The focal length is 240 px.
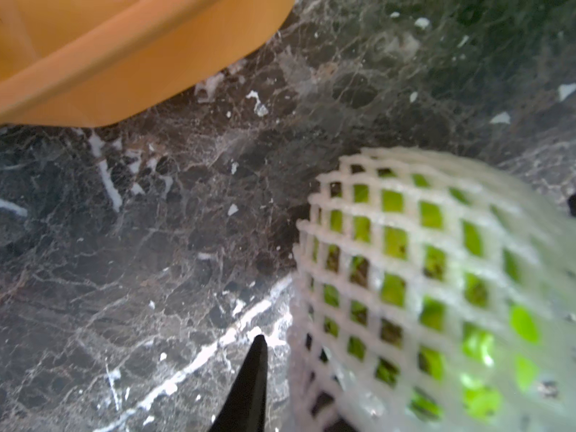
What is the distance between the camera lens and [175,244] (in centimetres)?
13.1

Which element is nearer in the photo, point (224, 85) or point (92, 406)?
point (224, 85)

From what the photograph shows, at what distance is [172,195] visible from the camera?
0.126m

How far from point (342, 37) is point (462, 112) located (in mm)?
64

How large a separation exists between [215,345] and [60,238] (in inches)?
4.09

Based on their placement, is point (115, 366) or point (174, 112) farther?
point (115, 366)

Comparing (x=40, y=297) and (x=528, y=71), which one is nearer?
(x=528, y=71)

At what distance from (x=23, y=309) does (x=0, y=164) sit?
0.264ft

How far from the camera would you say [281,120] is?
116 millimetres

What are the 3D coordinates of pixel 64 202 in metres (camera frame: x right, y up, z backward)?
(-0.122, 0.007, -0.130)

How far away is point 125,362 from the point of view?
146 millimetres

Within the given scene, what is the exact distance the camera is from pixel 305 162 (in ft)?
0.392

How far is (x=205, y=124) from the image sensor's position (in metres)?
0.118

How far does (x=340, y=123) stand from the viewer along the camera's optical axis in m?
0.115

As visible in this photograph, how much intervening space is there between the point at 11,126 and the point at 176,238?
102mm

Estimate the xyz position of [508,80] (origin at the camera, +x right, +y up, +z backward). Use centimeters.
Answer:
(9.8, 5.7, -10.9)

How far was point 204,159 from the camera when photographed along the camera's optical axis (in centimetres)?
12.2

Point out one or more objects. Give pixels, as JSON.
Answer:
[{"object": "apple", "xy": [396, 243]}, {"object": "net", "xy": [430, 284]}]
